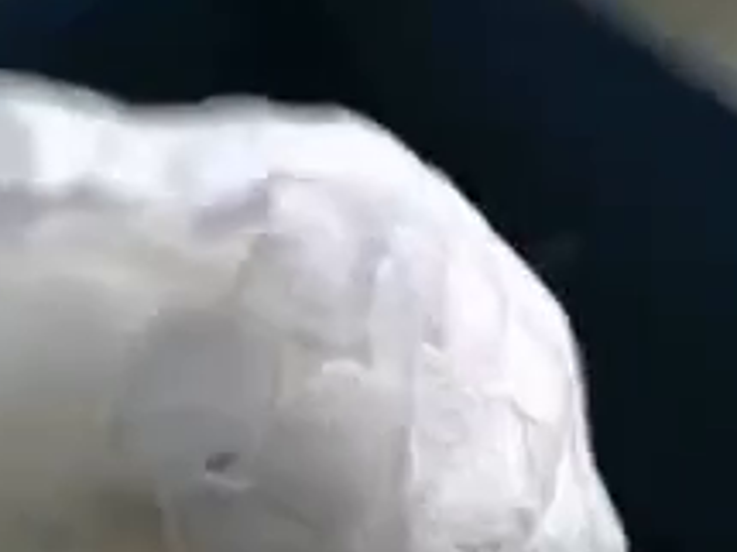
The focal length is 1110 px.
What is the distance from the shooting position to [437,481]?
9.2cm

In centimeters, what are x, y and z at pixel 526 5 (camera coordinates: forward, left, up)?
(28.9, -3.9, 6.8)

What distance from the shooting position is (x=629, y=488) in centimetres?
36.5

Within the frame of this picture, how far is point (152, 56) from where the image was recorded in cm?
32.7

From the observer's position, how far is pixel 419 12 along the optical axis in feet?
1.018

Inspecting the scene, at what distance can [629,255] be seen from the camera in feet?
1.022

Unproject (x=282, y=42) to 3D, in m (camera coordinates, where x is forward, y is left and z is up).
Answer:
(0.349, 0.027, 0.072)

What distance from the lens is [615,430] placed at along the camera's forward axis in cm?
35.5

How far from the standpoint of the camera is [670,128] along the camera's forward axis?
0.281m

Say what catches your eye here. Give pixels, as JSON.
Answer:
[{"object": "cloth", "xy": [59, 495]}]

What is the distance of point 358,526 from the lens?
94 millimetres
